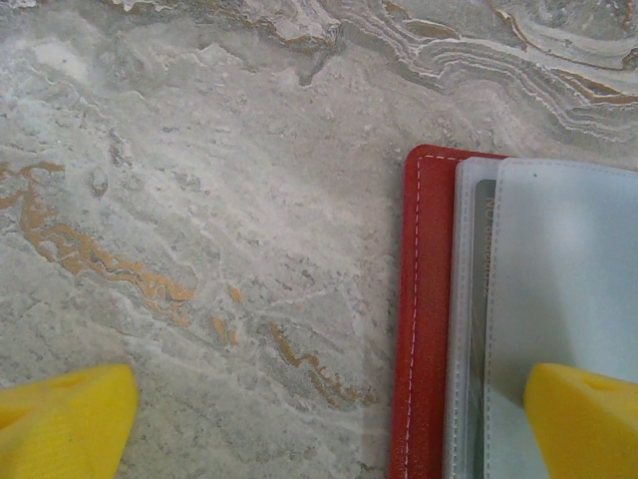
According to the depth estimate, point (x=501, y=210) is 0.101 m from the camera.
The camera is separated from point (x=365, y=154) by 0.110 m.
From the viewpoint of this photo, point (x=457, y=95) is 0.115 m away.
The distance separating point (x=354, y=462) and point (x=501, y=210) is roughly 0.075 m.
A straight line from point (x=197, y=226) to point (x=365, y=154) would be 0.050 m long.
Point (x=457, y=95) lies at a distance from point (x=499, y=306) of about 0.062 m.
